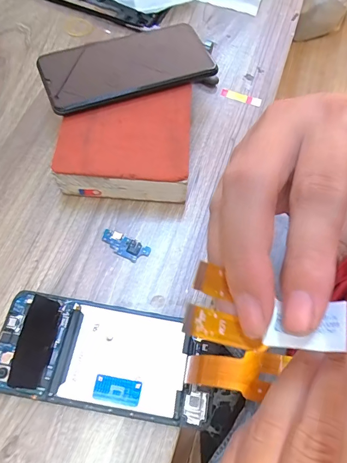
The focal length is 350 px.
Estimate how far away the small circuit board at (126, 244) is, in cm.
30.8
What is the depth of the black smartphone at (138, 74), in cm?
33.5
